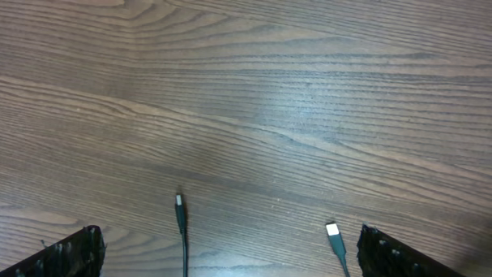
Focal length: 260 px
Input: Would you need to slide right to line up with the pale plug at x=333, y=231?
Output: Yes.
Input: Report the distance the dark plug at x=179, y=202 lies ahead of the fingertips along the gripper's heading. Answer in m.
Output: It's 0.189 m.
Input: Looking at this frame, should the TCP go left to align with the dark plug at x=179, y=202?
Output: Yes.
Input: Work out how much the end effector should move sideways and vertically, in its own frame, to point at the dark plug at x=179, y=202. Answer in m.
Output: The in-plane displacement from the gripper axis to the dark plug at x=179, y=202 amounts to 0.066 m left and 0.131 m down.
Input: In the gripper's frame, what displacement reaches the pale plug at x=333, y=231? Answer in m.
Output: It's 0.121 m right, 0.158 m down and 0.168 m forward in the gripper's frame.
